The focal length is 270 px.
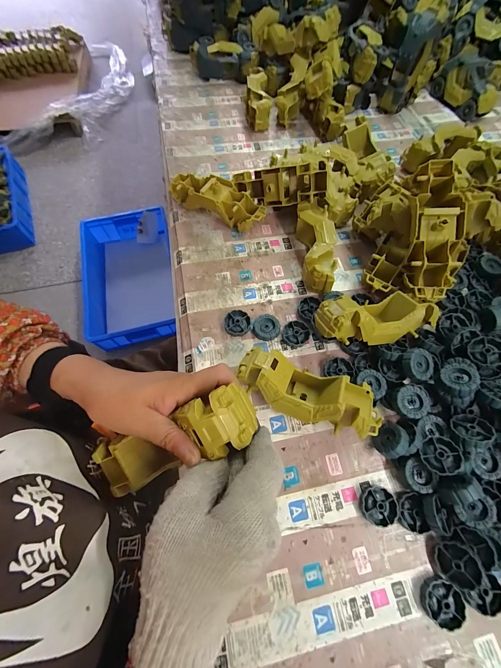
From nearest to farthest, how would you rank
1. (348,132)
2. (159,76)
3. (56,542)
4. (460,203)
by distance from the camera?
(56,542) < (460,203) < (348,132) < (159,76)

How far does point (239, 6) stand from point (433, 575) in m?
1.25

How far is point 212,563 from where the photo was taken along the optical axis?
0.16 m

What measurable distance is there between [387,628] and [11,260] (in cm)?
182.1

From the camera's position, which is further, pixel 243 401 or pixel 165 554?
pixel 243 401

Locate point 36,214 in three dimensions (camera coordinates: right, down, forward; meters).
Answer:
(-1.188, -0.663, 1.469)

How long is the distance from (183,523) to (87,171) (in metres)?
2.10

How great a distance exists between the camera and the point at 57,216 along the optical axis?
4.829 ft

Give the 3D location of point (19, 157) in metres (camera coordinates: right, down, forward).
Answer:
(-1.486, -1.138, 1.707)

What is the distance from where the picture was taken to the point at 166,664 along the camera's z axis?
0.16 m

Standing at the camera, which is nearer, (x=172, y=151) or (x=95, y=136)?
(x=172, y=151)

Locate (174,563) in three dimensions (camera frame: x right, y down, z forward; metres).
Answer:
(-0.047, 0.141, 0.163)

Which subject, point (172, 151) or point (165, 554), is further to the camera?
point (172, 151)

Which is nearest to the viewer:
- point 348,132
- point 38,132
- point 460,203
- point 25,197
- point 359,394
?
point 359,394

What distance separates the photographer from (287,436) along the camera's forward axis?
13.12 inches

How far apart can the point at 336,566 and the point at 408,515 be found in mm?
99

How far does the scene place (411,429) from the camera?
0.31m

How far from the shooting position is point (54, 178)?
1622 mm

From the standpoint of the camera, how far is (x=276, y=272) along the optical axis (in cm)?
43.9

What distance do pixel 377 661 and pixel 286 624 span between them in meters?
0.09

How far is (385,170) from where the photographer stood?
1.612ft

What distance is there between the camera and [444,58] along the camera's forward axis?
676 mm

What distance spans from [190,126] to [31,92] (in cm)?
224.7
